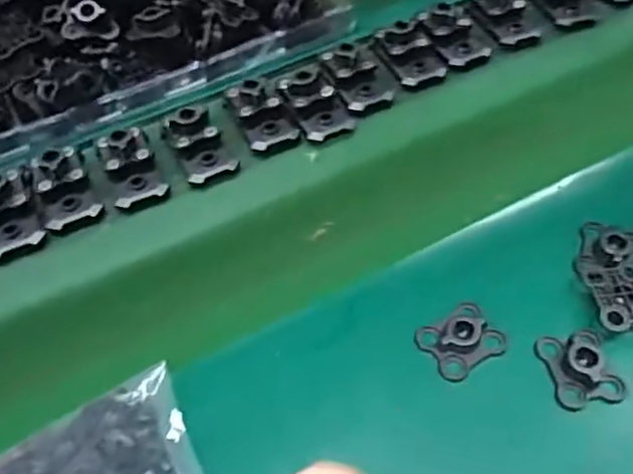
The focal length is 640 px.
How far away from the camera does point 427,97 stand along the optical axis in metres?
0.697

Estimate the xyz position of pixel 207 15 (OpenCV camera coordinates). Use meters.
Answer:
(-0.120, -0.244, 0.708)

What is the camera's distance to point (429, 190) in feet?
2.017

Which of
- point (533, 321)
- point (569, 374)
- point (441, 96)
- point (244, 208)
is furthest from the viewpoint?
point (441, 96)

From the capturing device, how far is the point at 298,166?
2.105 ft

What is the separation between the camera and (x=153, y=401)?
1.555 ft

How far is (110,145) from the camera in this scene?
628 mm

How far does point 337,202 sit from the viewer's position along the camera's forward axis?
612 millimetres

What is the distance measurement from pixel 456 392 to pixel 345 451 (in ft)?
0.360

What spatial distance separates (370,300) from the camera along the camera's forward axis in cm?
56.6

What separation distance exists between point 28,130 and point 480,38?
1.648ft

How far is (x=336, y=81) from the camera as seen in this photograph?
70.5 cm

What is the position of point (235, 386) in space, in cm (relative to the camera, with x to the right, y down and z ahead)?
(-7.0, 13.0, 55.8)

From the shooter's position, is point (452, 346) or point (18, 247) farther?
point (18, 247)

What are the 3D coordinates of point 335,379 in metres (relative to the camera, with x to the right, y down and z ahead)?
(0.016, 0.125, 0.564)

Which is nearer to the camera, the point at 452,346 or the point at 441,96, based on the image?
the point at 452,346

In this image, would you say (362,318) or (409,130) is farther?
(409,130)

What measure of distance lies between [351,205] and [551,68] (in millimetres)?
301

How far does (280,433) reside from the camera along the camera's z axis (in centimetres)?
56.0

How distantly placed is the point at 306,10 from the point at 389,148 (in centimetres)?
21.2

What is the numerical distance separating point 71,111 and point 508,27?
19.71 inches

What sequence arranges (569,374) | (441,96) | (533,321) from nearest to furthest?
(569,374), (533,321), (441,96)

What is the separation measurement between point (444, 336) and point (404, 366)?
0.083m
